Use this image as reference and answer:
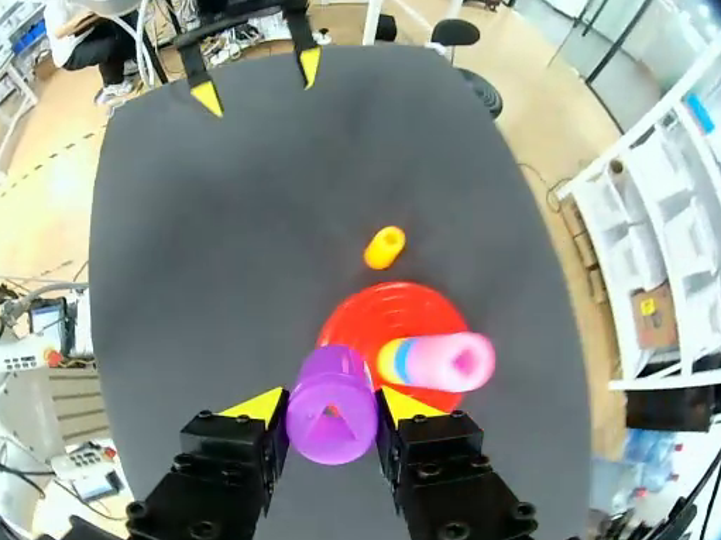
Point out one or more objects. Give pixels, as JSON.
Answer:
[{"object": "purple cylinder", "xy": [332, 425]}]

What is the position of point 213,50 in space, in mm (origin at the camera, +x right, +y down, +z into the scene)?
(-881, -1400, 1317)

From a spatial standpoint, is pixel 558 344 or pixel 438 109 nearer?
pixel 558 344

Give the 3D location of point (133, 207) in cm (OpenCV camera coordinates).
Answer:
(-31.6, -9.3, 32.4)

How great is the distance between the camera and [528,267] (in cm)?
36.7

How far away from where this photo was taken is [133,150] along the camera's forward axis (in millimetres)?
348

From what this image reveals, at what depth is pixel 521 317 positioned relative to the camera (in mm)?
346

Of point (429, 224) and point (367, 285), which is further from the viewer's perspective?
point (429, 224)

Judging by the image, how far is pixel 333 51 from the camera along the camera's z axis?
44.3 centimetres

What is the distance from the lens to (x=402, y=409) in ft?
0.301

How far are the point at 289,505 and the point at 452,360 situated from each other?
26.8cm

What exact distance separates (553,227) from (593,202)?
0.295 m

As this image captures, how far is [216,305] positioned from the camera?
30.7 centimetres

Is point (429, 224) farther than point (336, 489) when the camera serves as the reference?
Yes

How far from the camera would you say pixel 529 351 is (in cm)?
33.6

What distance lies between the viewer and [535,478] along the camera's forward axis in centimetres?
28.8

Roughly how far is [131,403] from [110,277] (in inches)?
6.70
